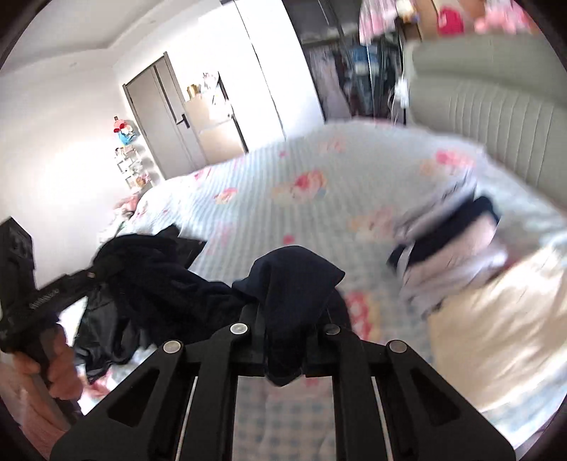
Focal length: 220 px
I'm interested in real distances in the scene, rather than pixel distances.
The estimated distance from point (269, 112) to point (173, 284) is 2.03 meters.
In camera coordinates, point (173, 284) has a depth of 0.16 meters.
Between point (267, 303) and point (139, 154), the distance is 3.24 meters.
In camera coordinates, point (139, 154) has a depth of 2.42 meters.
